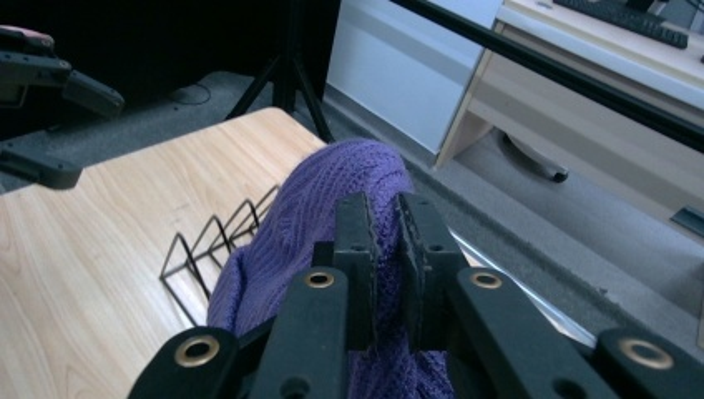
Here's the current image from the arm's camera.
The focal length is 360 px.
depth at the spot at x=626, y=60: 1.02 m.
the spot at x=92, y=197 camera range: 0.50 m.
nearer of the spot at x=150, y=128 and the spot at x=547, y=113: The spot at x=547, y=113.
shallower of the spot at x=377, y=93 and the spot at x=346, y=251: The spot at x=346, y=251.
